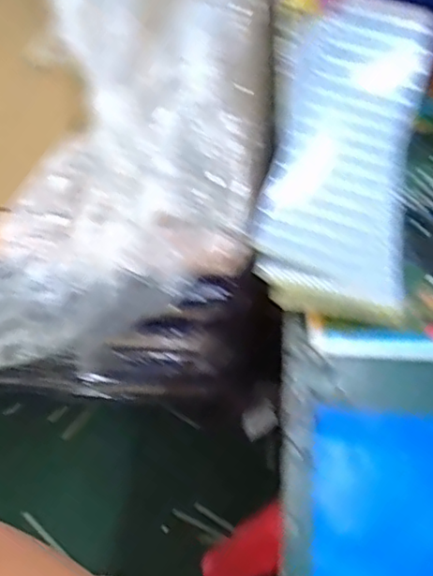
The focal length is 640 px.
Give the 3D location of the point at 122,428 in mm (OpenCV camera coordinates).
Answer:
(-197, 294, 1313)

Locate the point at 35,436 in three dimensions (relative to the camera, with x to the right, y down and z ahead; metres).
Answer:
(-0.384, 0.315, 1.321)

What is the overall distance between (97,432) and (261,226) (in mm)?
740

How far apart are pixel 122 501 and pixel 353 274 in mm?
755

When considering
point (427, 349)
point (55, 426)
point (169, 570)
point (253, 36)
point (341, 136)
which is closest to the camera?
point (427, 349)

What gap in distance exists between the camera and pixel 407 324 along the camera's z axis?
0.698 metres

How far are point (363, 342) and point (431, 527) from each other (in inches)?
7.85

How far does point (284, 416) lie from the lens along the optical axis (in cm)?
64.2

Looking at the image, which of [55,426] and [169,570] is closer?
[169,570]

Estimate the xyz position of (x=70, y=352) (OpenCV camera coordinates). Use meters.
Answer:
(-0.206, 0.092, 0.895)

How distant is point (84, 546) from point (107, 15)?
3.051 feet

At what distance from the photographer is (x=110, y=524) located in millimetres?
1220

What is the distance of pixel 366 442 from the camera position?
2.185 feet

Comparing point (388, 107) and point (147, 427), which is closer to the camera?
point (388, 107)

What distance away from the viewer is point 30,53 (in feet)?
3.158

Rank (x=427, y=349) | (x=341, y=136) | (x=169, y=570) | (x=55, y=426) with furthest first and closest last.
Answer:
(x=55, y=426), (x=169, y=570), (x=341, y=136), (x=427, y=349)

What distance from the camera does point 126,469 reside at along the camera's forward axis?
126.7cm

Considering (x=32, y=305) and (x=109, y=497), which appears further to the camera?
(x=109, y=497)

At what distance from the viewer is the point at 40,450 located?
1.306 m

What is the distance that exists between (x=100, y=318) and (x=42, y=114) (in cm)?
37.9

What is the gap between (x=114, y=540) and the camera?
1.204 metres

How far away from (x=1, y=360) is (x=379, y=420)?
1.721 ft

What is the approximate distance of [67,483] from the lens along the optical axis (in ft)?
4.169
